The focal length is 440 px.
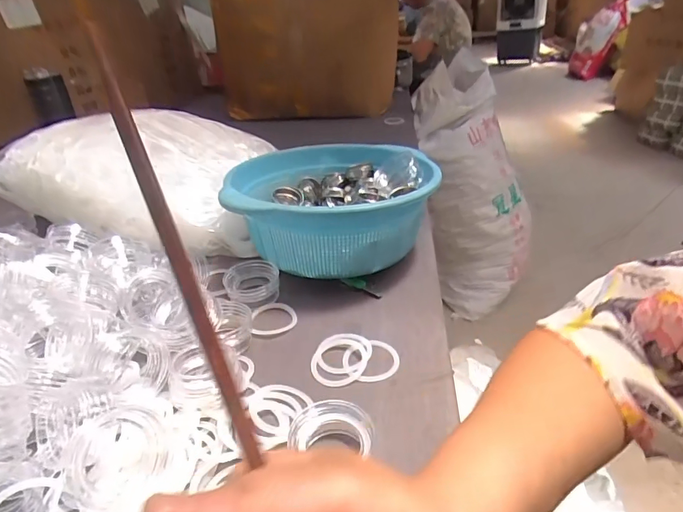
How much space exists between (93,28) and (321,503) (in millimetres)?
1305

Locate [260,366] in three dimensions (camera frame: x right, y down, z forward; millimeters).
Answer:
(-83, 113, 452)

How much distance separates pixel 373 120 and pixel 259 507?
136.7 cm

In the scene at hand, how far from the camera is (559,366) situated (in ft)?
0.759

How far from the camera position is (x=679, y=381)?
234 millimetres

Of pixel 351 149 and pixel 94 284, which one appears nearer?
pixel 94 284

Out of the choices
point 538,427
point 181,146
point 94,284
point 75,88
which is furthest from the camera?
point 75,88

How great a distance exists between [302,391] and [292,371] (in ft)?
0.091

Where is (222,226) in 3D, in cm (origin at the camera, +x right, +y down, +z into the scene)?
(-17.0, -4.2, 62.8)

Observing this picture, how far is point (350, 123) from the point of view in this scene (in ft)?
4.546

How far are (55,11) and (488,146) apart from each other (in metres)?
1.214

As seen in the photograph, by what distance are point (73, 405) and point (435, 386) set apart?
1.008 ft

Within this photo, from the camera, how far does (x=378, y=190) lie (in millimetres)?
627

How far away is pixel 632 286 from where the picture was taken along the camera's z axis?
0.259 metres

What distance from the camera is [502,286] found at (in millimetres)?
1595

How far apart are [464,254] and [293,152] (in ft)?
3.144

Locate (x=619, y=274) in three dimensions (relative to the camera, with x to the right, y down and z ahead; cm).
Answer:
(16.6, 1.1, 26.4)

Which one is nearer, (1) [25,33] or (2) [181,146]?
(2) [181,146]

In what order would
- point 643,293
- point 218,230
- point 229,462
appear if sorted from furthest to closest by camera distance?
point 218,230, point 229,462, point 643,293

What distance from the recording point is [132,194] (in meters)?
0.634

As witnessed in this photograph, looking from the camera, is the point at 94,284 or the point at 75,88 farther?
the point at 75,88

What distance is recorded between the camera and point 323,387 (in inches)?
16.97

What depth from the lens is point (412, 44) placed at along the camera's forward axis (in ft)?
7.137
